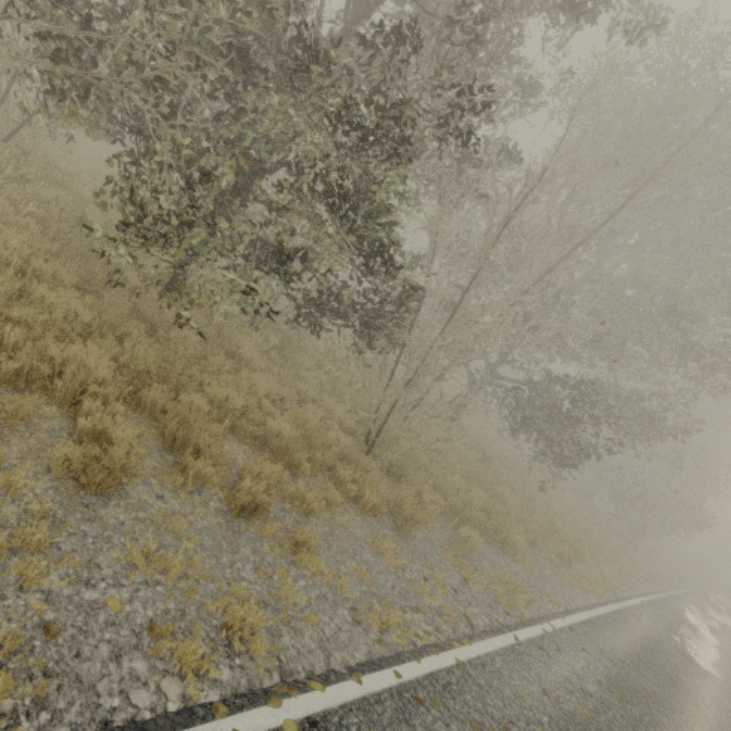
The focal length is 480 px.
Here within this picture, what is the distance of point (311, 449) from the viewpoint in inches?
322

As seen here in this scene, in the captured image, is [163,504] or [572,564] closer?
[163,504]

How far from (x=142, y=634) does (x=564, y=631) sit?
8.88 m

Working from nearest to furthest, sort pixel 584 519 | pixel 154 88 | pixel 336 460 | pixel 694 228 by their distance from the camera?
1. pixel 154 88
2. pixel 336 460
3. pixel 694 228
4. pixel 584 519

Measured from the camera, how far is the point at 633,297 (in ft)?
64.3

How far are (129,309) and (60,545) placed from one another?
552 cm

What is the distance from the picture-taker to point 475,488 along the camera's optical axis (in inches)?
552

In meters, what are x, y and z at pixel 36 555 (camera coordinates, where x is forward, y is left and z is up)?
(3.21, 2.37, -1.37)

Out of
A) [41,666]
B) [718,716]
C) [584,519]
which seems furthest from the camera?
[584,519]

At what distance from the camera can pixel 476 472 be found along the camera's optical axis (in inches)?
636

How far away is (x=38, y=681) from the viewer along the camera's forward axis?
2761 millimetres

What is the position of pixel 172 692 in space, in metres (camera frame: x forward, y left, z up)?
(3.28, 1.39, -2.35)

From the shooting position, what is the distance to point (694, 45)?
15.9 m

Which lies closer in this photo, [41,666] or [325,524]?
[41,666]

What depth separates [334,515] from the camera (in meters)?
7.34

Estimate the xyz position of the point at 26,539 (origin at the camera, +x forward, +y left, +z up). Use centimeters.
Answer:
(338, 258, -132)

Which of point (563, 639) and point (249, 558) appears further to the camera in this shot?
point (563, 639)

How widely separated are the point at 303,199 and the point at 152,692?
6031mm

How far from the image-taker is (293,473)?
759cm

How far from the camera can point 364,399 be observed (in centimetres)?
1370

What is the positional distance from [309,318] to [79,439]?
6053 millimetres

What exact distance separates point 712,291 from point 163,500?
19179 millimetres

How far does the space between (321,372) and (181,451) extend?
7297 millimetres
